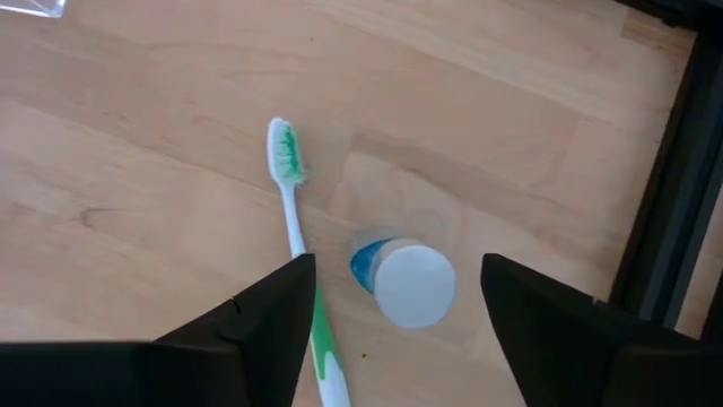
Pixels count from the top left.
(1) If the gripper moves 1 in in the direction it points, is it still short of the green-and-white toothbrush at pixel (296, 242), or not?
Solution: Yes
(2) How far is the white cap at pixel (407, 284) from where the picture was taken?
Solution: Estimated at 4.2 in.
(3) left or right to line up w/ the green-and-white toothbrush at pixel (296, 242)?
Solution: From what I can see, left.
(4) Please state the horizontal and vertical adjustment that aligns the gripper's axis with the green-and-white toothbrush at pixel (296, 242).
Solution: Shift 1.7 in to the left and 1.0 in down.
